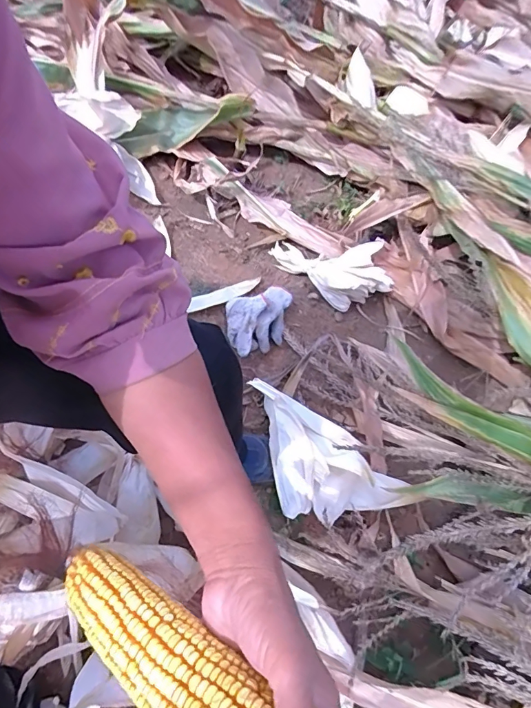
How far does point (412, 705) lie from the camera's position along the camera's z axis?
518 millimetres

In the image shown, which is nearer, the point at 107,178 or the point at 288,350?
the point at 107,178

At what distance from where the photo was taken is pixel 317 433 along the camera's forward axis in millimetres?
742

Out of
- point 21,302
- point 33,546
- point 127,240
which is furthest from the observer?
point 33,546

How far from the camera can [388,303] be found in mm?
959

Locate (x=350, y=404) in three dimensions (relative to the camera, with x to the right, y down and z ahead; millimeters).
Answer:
(153, 95, 763)

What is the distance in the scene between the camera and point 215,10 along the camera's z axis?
0.954 metres

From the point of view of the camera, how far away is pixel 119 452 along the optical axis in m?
0.671

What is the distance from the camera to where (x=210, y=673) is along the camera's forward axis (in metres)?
0.197

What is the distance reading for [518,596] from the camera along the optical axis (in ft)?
2.168

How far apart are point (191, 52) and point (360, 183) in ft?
2.310

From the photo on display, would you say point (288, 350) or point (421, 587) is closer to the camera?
point (421, 587)

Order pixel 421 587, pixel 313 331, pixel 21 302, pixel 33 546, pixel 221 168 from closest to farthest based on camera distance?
pixel 21 302 → pixel 33 546 → pixel 421 587 → pixel 313 331 → pixel 221 168

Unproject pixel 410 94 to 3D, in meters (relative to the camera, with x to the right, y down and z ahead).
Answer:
(0.345, -0.621, 1.096)

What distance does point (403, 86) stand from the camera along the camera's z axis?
3.586 ft

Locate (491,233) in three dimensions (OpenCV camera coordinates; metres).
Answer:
(0.401, -0.211, 0.799)

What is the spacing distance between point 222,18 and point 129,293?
3.313 ft

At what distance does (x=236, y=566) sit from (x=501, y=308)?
0.698 metres

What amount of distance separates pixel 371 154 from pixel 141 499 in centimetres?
94.2

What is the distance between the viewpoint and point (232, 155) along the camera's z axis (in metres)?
1.055

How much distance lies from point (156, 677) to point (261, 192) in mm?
1056

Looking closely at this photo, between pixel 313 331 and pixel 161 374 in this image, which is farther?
pixel 313 331

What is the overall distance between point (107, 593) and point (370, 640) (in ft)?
1.495
